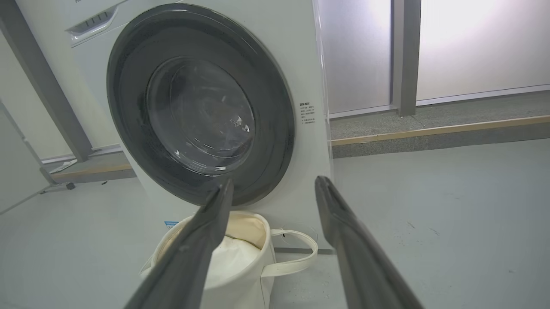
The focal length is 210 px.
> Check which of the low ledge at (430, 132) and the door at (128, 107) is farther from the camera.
The low ledge.
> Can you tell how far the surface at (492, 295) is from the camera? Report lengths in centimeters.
45.0cm.
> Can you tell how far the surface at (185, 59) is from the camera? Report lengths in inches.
18.6in.
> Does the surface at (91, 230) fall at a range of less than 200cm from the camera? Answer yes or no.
Yes.
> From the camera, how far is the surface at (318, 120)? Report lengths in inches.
17.9in.
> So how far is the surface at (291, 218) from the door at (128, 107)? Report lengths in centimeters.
52.0cm.
